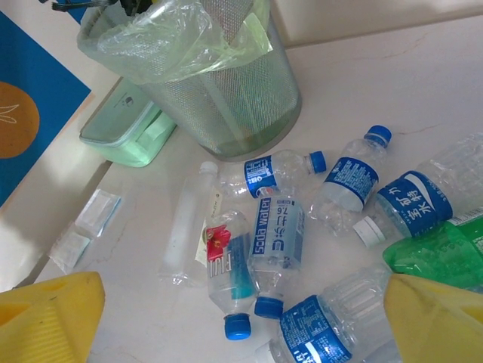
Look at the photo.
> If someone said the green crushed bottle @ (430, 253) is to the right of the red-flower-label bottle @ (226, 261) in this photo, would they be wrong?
no
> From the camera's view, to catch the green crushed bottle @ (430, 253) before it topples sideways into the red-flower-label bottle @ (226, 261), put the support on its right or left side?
left
